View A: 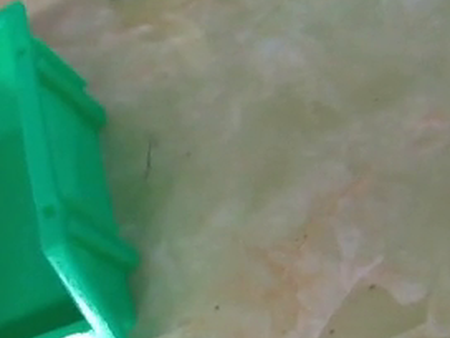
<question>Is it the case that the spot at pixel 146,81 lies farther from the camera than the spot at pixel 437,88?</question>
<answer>yes</answer>
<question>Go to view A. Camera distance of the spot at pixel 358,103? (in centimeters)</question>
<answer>31.5 cm.</answer>
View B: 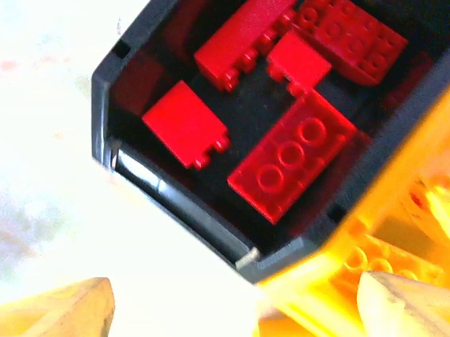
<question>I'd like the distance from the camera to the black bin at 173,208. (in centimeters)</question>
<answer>It's about 17.2 cm away.</answer>
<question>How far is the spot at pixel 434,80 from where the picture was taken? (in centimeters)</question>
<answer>Close to 12.2 cm.</answer>
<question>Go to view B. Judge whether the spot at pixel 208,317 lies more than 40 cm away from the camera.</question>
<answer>no</answer>
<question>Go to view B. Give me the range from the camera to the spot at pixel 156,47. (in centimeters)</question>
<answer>14.1 cm, roughly.</answer>
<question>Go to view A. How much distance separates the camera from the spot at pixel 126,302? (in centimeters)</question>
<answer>Around 30.4 cm.</answer>
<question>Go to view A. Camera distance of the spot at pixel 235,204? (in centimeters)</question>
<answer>That's 31.8 cm.</answer>
